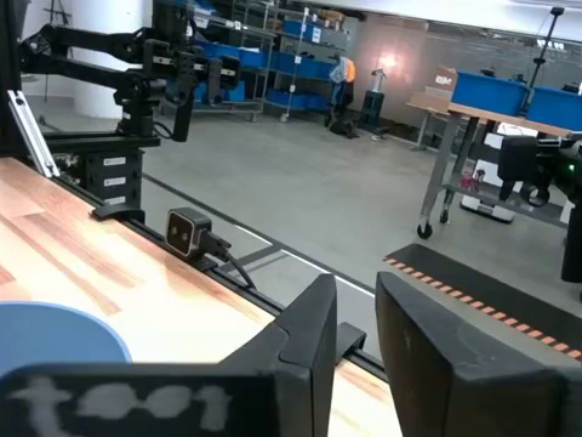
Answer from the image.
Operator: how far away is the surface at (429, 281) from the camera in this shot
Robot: Depth: 206.9 centimetres.
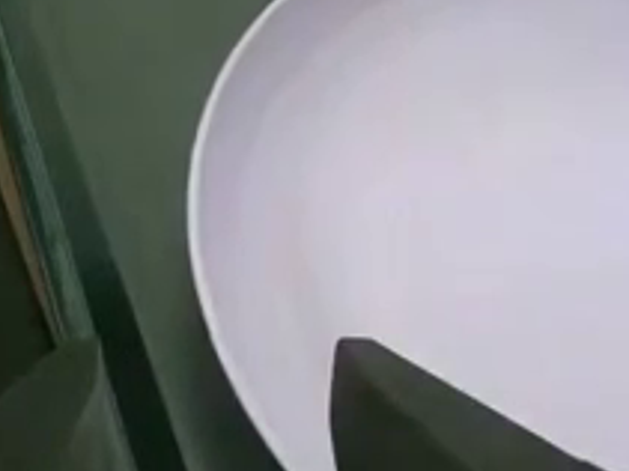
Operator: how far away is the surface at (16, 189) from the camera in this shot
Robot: Depth: 30.6 centimetres.
